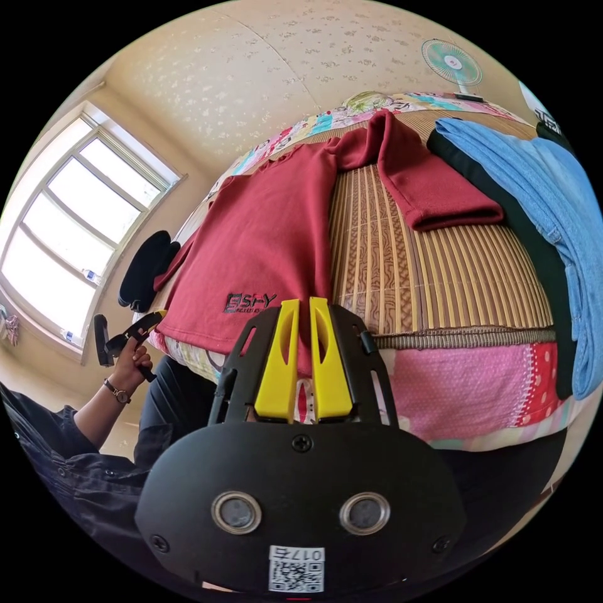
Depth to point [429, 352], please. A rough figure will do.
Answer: Around 12 cm.
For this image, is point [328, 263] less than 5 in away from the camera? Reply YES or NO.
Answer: NO.
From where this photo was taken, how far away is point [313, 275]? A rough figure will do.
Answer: Around 22 cm.
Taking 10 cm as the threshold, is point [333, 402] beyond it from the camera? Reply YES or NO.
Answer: NO.
